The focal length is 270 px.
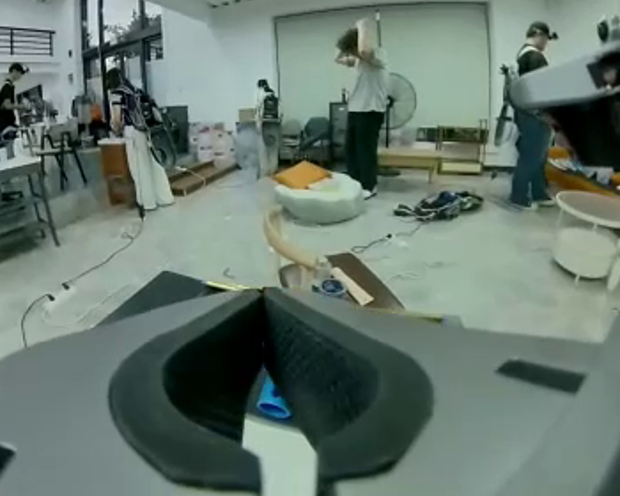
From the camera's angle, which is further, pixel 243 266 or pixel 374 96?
pixel 374 96

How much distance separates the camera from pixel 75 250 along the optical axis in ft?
5.628

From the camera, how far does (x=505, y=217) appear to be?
7.737 feet

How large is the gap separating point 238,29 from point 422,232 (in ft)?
14.033

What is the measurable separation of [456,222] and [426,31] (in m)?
3.157

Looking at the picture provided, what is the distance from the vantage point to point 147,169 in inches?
91.81

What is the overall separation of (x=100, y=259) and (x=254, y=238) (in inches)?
47.67

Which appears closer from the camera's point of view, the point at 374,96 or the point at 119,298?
the point at 119,298

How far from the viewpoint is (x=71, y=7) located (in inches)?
113.70

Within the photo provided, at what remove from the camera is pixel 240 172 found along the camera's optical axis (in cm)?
382.2

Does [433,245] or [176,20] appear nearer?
[433,245]

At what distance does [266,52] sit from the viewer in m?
3.547

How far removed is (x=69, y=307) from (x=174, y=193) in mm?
1967

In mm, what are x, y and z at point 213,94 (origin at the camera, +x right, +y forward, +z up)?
(-1714, 4022, 2711)

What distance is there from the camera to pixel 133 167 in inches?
88.85

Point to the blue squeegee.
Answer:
(270, 392)

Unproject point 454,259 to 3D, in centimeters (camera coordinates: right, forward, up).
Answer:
(99.7, 184.6, -11.7)

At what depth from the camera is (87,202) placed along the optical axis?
7.384 ft
